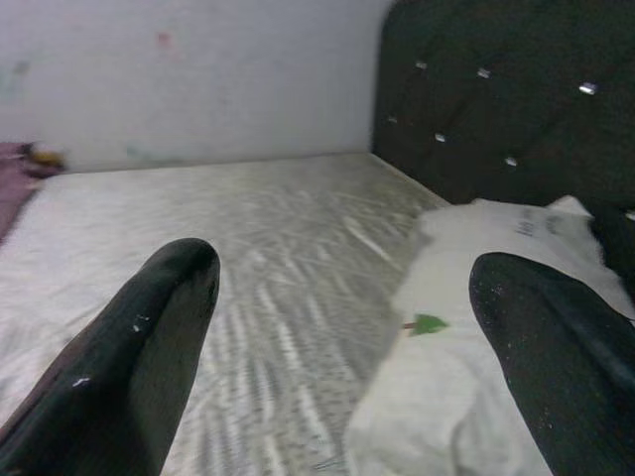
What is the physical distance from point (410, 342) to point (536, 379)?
413mm

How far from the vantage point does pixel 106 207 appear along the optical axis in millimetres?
1018

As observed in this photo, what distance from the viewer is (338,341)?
0.637m

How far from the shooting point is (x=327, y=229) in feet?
3.148

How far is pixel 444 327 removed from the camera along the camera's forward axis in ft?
1.542

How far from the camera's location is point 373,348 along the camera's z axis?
627mm

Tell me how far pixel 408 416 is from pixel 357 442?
0.074 m

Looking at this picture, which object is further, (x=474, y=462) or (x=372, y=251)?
(x=372, y=251)

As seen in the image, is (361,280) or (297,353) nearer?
(297,353)

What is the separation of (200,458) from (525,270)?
0.481 meters

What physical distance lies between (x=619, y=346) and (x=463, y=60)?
108.2 centimetres

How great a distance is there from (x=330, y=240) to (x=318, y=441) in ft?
1.624

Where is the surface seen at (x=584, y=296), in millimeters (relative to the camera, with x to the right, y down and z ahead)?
(49, 10, 74)

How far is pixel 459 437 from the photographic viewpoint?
0.387 metres

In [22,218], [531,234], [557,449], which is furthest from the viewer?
[22,218]

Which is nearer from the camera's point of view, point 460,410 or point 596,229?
point 460,410

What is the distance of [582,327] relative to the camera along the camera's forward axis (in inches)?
2.62

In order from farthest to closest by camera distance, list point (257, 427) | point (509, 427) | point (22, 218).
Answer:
point (22, 218), point (257, 427), point (509, 427)

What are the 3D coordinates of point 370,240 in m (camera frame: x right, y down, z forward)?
(0.116, 0.004, 0.923)

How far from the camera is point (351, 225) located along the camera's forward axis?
0.984 meters

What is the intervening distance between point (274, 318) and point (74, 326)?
0.316m

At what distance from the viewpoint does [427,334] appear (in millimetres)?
472

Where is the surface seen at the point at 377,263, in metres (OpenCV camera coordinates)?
(0.120, 0.051, 0.841)
